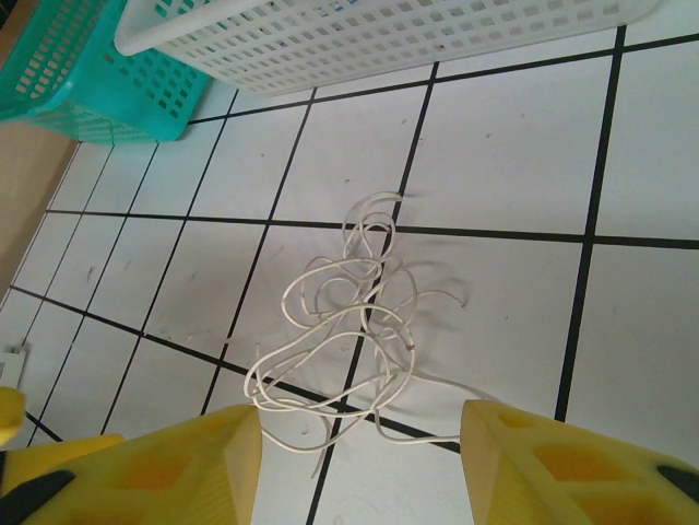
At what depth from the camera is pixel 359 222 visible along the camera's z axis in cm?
25.7

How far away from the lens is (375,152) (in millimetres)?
272

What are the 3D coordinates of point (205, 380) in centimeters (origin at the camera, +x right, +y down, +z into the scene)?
(-9.4, 7.4, 28.2)

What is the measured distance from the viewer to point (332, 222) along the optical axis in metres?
0.271

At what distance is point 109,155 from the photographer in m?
0.493

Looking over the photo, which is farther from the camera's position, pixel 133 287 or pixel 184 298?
pixel 133 287

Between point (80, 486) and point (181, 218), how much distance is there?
32.9 cm

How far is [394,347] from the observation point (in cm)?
21.8

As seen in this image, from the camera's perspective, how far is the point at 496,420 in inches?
3.09

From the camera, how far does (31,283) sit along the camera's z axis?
1.595 ft

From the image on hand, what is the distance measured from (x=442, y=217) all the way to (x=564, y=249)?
0.206 feet

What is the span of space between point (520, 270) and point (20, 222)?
2.137ft

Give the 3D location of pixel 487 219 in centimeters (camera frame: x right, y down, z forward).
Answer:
(6.9, -2.4, 21.5)

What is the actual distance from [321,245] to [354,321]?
2.24 inches

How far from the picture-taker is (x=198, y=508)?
6.0 centimetres

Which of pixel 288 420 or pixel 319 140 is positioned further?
pixel 319 140

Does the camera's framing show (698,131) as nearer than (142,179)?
Yes
